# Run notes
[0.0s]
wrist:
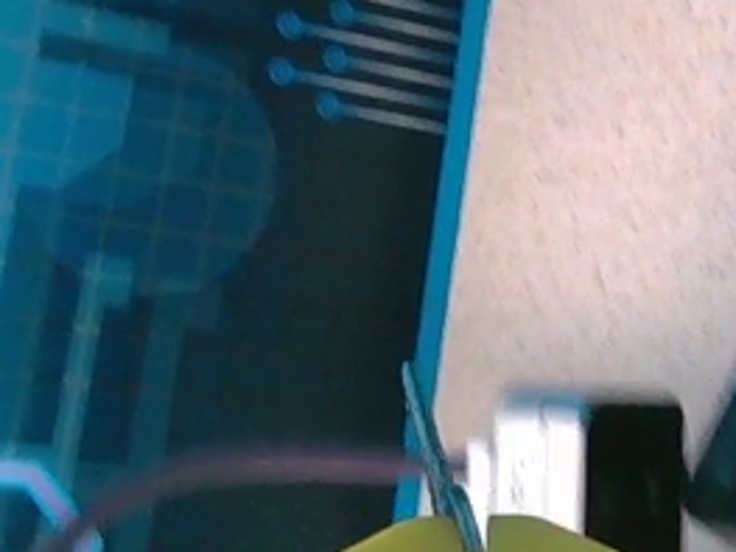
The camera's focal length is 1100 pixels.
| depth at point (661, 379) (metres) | 0.49 |
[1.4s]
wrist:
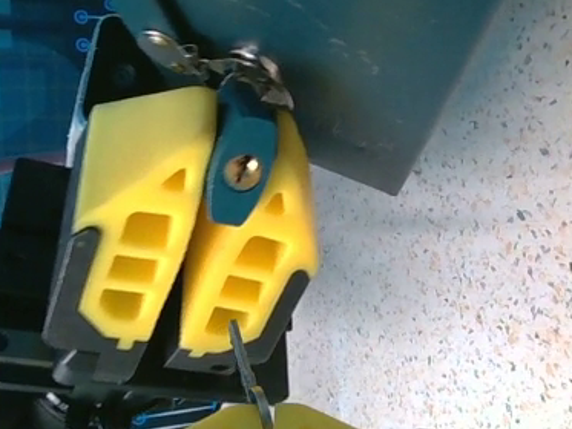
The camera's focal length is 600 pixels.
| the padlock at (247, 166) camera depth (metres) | 0.12 |
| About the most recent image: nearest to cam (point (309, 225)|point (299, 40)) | point (299, 40) |
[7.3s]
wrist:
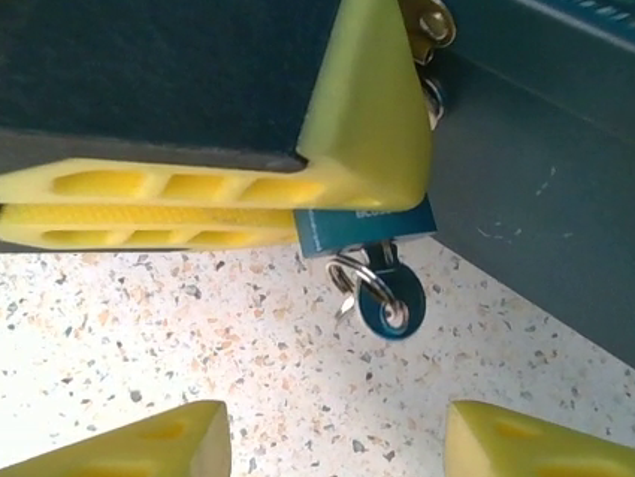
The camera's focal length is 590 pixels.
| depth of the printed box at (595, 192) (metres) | 0.11 |
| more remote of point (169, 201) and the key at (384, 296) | key at (384, 296) |
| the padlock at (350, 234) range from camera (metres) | 0.09 |
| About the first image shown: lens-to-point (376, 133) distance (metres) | 0.84 |
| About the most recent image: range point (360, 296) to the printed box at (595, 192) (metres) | 0.05 |
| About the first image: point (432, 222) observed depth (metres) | 0.86 |
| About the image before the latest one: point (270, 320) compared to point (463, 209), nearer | point (270, 320) |
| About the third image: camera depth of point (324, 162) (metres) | 0.07 |
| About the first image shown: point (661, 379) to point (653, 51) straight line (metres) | 0.17 |
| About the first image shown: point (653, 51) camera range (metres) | 0.54 |
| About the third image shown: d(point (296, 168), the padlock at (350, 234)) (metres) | 0.03 |
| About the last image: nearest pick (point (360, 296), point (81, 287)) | point (360, 296) |
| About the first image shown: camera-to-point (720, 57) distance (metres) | 0.48 |
